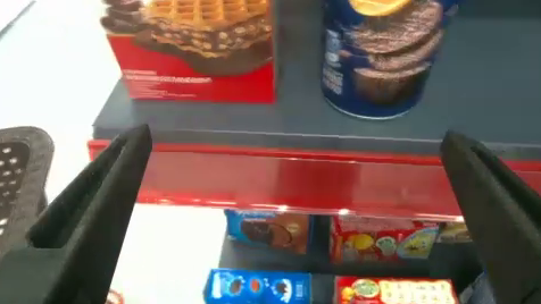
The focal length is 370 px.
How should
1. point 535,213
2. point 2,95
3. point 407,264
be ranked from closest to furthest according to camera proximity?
point 535,213 < point 407,264 < point 2,95

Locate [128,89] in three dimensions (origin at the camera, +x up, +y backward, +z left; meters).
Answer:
(0.040, -0.236, 0.090)

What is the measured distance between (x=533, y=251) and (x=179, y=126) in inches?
7.36

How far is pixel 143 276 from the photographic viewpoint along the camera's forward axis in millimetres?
566

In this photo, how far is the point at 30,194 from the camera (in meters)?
0.268

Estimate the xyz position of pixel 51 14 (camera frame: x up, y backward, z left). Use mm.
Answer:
(617, -1646, 978)

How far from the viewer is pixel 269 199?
0.229 m

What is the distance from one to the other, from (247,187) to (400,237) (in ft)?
1.265

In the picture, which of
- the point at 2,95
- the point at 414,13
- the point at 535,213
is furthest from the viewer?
the point at 2,95

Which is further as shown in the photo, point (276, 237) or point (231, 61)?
point (276, 237)

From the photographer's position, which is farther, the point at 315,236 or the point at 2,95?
the point at 2,95

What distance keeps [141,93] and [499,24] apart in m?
0.268

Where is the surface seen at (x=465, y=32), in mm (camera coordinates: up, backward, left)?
(90, -280, -146)

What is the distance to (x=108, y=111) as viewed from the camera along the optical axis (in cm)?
23.5

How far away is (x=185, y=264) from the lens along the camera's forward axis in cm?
57.7

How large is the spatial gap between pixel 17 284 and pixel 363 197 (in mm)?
187

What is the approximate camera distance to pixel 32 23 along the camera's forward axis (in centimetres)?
160.2

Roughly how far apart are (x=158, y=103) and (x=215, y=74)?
0.045 m

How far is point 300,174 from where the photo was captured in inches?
8.69

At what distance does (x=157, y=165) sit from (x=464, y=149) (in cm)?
17.2

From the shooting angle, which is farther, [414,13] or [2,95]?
[2,95]

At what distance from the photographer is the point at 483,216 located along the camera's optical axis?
10.2 cm

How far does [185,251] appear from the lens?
592 millimetres
